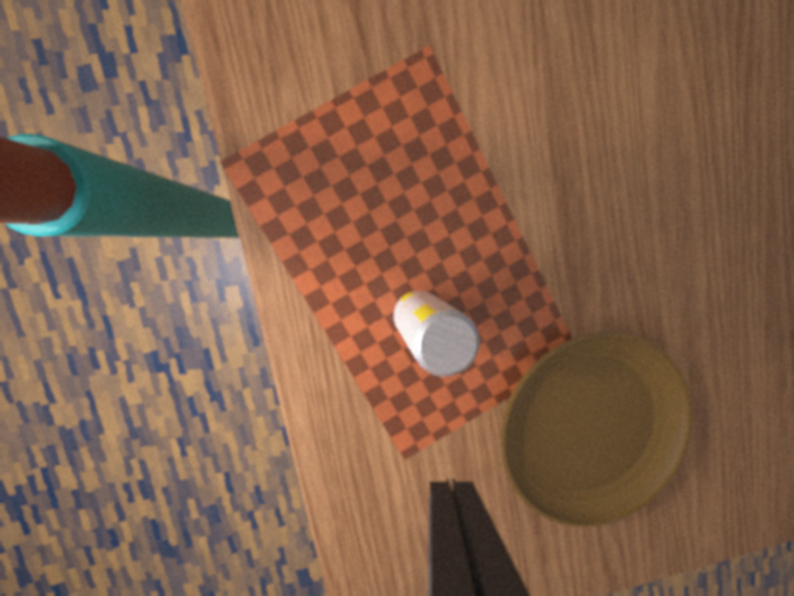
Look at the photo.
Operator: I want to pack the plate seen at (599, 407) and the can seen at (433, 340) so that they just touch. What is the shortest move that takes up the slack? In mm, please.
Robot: 106
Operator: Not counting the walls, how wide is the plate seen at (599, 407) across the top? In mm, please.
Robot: 228
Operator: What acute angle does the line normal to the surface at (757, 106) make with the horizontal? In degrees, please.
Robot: 90
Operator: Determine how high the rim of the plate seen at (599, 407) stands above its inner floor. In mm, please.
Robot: 21
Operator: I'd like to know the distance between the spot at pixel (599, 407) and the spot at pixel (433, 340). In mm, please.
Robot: 292
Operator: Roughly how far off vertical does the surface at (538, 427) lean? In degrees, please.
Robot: 90
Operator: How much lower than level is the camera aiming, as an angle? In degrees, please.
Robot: 79
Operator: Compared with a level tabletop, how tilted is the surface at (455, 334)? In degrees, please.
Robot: 0
